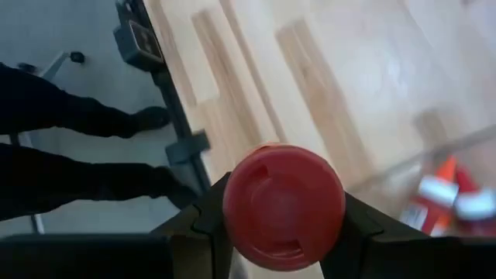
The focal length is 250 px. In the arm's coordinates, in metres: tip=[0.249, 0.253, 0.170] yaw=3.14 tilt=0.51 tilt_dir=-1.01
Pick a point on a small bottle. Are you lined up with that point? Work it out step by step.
Small bottle: pixel (283, 205)
Spot straight below the gripper: (272, 183)
Error right in the image ≈ 0.010 m
Error up in the image ≈ -0.002 m
Image right, in the arm's axes = (cos(yaw), sin(yaw)) = (cos(3.14), sin(3.14)) = (-1.000, 0.002)
Image up, in the arm's axes = (-sin(yaw), cos(yaw)) = (-0.002, -1.000)
Move = error right · image right + error up · image up = 0.010 · (-1.000, 0.002) + (-0.002) · (-0.002, -1.000) = (-0.010, 0.002) m
New position = tip + move = (0.249, 0.253) + (-0.010, 0.002) = (0.239, 0.255) m
Distance to move = √((-0.010)² + 0.002²) = 0.010 m
Lined up (within 0.02 m)? 0.010 < 0.02, so yes
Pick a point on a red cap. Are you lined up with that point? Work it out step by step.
Red cap: pixel (283, 178)
Spot straight below the gripper: (272, 183)
Error right in the image ≈ 0.010 m
Error up in the image ≈ 0.005 m
Image right, in the arm's axes = (cos(yaw), sin(yaw)) = (cos(3.14), sin(3.14)) = (-1.000, 0.002)
Image up, in the arm's axes = (-sin(yaw), cos(yaw)) = (-0.002, -1.000)
Move = error right · image right + error up · image up = 0.010 · (-1.000, 0.002) + 0.005 · (-0.002, -1.000) = (-0.010, -0.005) m
New position = tip + move = (0.249, 0.253) + (-0.010, -0.005) = (0.239, 0.248) m
Distance to move = √((-0.010)² + (-0.005)²) = 0.011 m
Lined up (within 0.02 m)? 0.011 < 0.02, so yes
